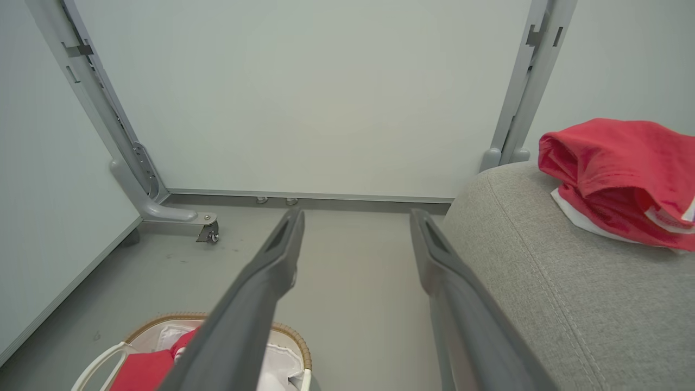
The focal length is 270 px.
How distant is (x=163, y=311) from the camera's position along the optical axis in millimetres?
579

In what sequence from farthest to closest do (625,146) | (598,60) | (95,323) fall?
(95,323) > (598,60) > (625,146)

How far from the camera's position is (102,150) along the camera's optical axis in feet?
1.96

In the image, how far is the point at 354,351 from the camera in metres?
0.50

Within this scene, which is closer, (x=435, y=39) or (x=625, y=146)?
(x=625, y=146)

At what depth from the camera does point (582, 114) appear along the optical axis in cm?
56.9

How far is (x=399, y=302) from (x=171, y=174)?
73.6 centimetres

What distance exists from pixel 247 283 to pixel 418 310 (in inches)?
21.99

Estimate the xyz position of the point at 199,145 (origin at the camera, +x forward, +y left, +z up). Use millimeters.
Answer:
(719, 401, 135)

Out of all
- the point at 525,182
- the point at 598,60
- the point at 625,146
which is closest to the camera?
the point at 625,146

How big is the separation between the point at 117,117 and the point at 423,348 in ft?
2.89

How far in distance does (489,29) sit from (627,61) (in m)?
0.29

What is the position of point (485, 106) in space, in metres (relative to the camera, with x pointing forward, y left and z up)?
(0.585, -0.307, 0.197)

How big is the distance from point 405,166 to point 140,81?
68.8 centimetres

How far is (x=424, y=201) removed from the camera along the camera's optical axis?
0.75 metres

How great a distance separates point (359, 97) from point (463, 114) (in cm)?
24.0

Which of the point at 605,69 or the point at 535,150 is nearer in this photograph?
the point at 605,69

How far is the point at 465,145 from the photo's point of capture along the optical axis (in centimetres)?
64.3

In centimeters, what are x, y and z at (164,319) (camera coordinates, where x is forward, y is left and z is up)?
(41.0, 28.7, -19.7)

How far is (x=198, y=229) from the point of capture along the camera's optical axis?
783 millimetres

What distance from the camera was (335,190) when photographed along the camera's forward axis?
2.507ft

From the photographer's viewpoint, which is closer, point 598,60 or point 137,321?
point 598,60

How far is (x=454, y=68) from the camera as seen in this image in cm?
55.0
